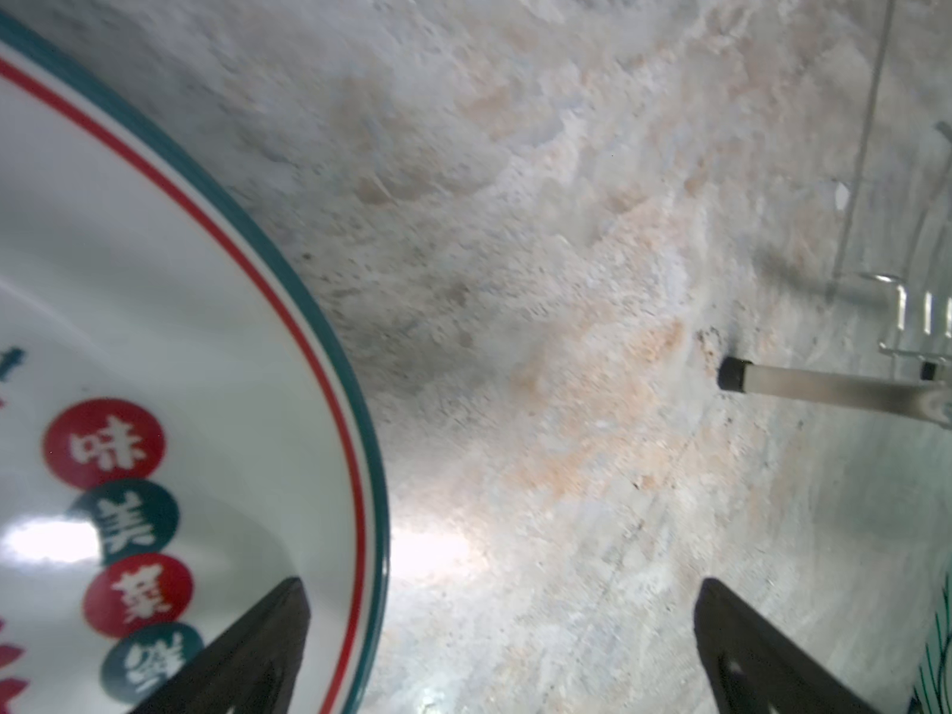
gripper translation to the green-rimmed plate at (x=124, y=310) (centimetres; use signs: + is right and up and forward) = (-7.4, 6.1, 1.5)
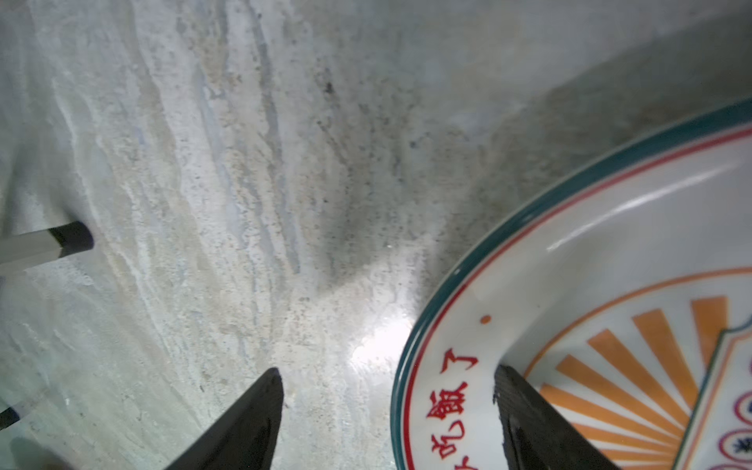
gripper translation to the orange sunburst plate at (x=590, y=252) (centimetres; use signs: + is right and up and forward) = (5.8, 5.0, 0.1)
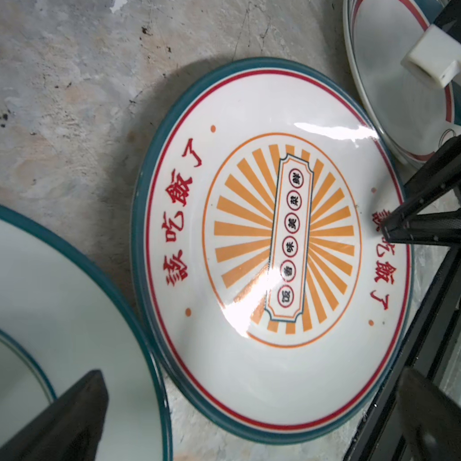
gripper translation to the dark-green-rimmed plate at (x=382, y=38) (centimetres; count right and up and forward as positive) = (12.9, 9.4, 26.3)
